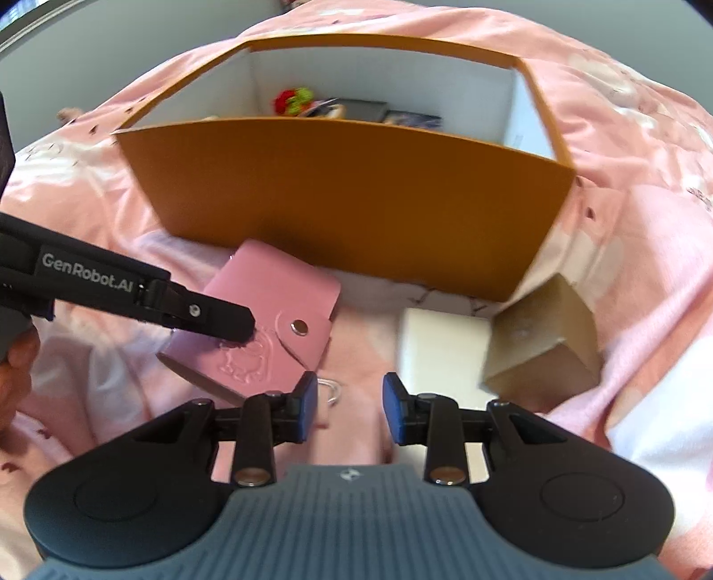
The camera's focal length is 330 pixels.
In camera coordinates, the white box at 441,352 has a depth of 18.8 centimetres.
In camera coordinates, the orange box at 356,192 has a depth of 17.2 centimetres.
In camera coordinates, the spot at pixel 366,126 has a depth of 13.5 centimetres.
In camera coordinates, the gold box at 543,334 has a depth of 14.8 centimetres.
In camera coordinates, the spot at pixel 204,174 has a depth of 18.8 centimetres.
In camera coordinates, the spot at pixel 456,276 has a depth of 20.8 centimetres.
